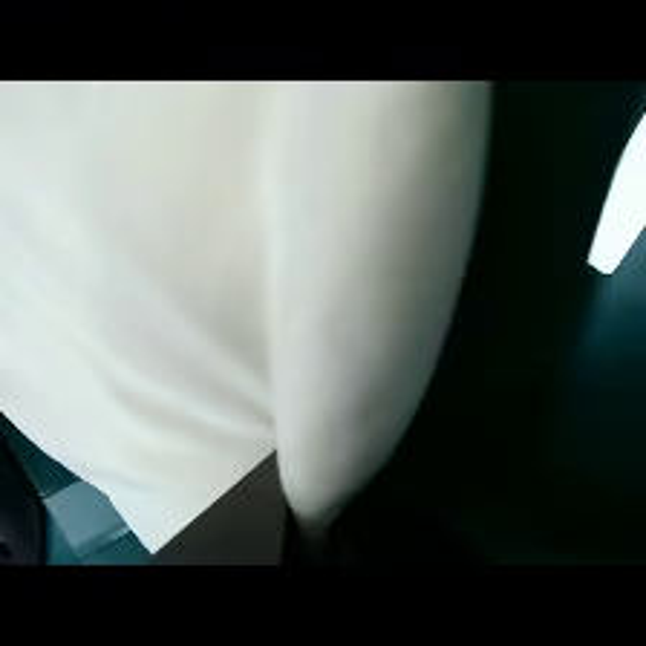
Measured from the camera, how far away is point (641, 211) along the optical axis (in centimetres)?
8.0

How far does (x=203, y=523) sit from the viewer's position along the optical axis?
0.380ft

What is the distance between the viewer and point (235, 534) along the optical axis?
112 mm

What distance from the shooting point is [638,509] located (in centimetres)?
9.5

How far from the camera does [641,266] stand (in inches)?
3.26

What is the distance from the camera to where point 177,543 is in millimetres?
111

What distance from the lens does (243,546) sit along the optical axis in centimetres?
10.8
